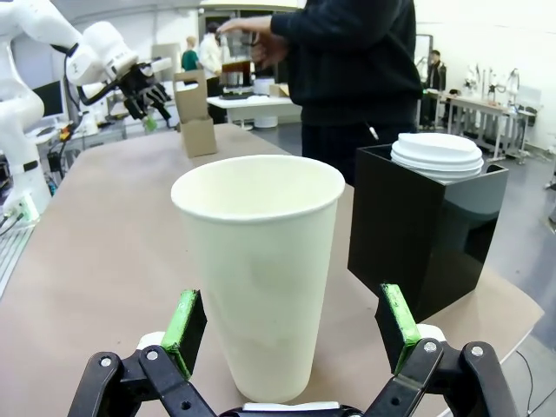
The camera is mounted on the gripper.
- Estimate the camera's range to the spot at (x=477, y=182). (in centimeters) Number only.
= 22.6
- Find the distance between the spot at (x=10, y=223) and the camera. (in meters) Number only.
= 0.732
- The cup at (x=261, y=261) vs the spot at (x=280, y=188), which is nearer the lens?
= cup at (x=261, y=261)
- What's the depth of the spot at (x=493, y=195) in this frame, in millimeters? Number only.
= 249
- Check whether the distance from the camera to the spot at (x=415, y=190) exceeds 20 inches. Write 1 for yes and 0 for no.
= 0
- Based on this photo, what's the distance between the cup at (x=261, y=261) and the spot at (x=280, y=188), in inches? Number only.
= 3.0
